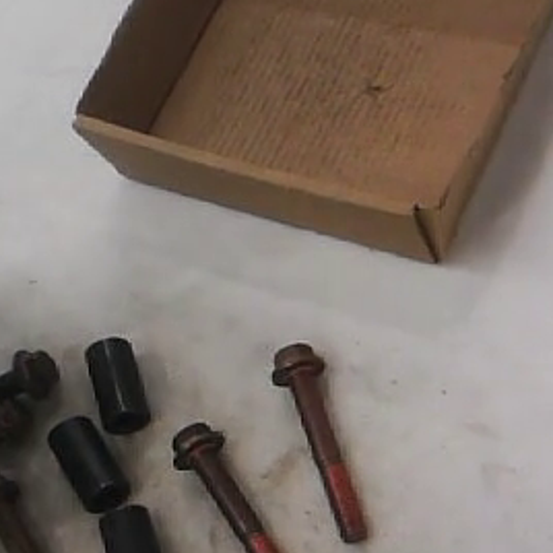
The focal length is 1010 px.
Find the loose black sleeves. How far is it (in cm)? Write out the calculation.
Pixel: (116, 380)
Edge pixels: (105, 340), (130, 431)
Apparent size = sqrt((130 - 105)^2 + (431 - 340)^2) = 94 px
Real size: about 3.6 cm
Distance = focal length * real size / apparent size = 1010 * 3.6 / 94 = 38.7 cm
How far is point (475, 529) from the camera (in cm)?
34.0
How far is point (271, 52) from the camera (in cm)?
43.9
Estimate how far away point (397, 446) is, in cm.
35.8
